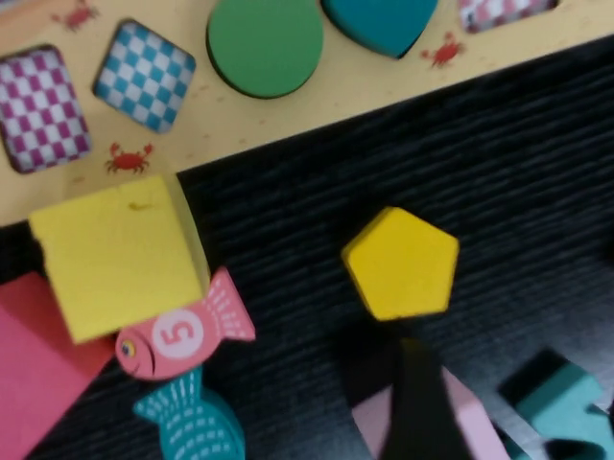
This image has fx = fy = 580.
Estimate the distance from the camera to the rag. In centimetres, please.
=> No rag in view
Where in the image do you see the small flat yellow pentagon, and how far from the camera (in centimetres)?
=> [401, 264], 17.9 cm
Where in the image do you see the pink fish, and how far from the camera (in centimetres)?
=> [183, 331], 17.4 cm
the yellow cube how wide
In centimetres, please.
=> About 4.1 cm
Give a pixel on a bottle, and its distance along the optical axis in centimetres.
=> Not in this picture
